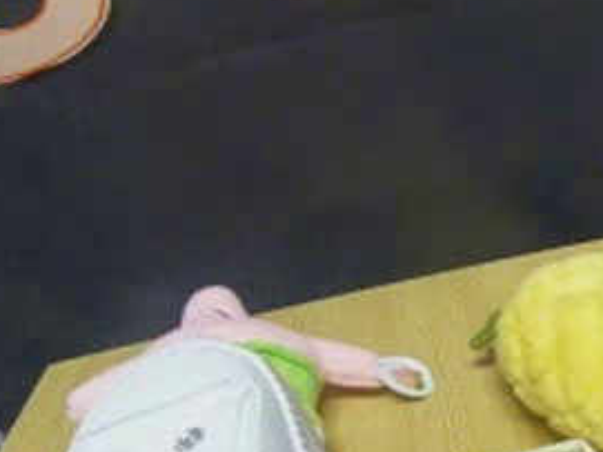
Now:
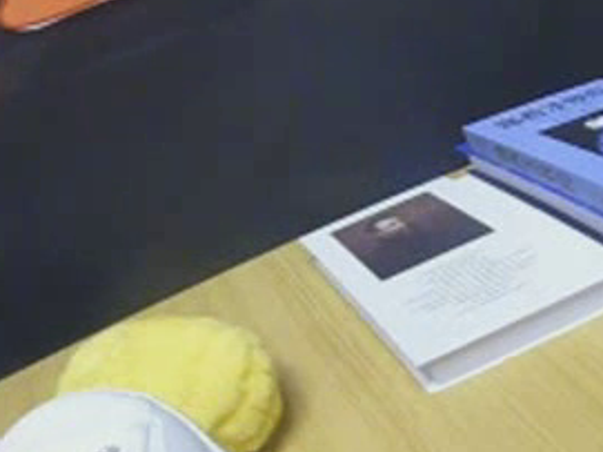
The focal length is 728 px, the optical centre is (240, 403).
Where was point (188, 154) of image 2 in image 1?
out of view
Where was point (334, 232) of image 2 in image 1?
out of view
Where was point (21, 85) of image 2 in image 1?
out of view
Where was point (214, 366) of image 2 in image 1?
out of view
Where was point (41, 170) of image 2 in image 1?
[449, 86]
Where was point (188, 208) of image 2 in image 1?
[586, 167]
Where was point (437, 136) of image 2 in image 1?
out of view
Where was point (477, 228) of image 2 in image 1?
out of view
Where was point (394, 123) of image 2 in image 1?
out of view
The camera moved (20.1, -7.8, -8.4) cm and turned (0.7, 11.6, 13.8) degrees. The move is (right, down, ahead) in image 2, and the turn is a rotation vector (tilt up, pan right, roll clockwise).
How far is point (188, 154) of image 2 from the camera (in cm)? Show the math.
Match in image 1: out of view, so can't triangulate
Depth by eye ≈ 74.5 cm
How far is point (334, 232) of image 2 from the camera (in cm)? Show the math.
Match in image 1: out of view, so can't triangulate
Depth by eye ≈ 65.4 cm
